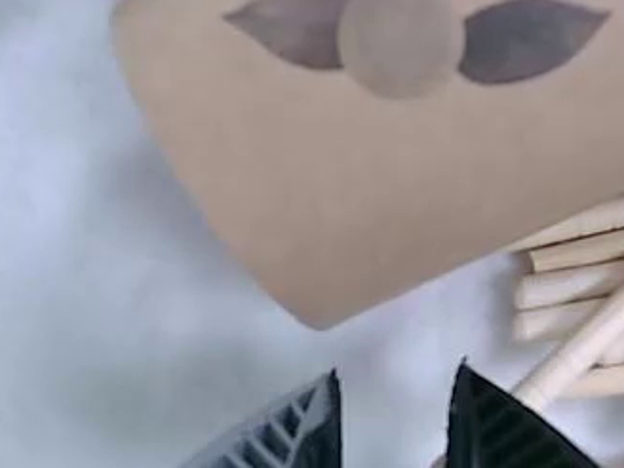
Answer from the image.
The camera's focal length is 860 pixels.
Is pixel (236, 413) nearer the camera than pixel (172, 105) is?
No.
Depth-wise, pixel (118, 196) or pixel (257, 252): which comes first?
Pixel (257, 252).
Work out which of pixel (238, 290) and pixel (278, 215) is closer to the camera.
Pixel (278, 215).
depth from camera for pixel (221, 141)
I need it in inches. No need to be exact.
4 inches.
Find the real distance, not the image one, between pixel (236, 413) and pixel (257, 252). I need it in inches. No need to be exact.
2 inches.
